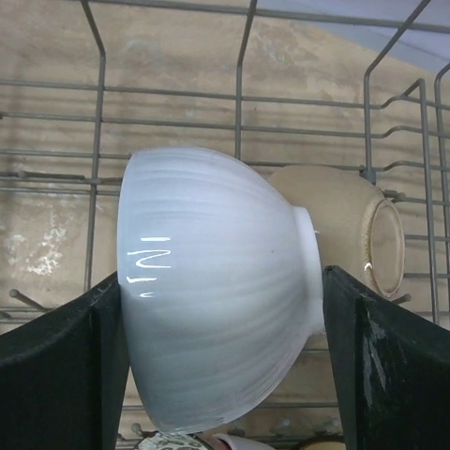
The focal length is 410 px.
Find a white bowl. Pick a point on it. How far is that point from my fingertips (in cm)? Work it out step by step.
Where the fingertips would meet: at (231, 273), depth ≈ 15.0 cm
White bowl: at (220, 267), depth ≈ 12.6 cm
Ahead = object depth - fingertip depth = 12.6 - 15.0 = -2.4 cm
Right of the fingertips ≈ -0.3 cm
Down from the fingertips ≈ -0.4 cm
Distance = √(ahead² + right² + down²) = √((-2.4)² + (-0.3)² + (-0.4)²) = 2.5 cm
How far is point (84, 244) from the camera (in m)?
0.33
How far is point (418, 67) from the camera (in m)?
0.39
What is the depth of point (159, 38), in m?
0.36
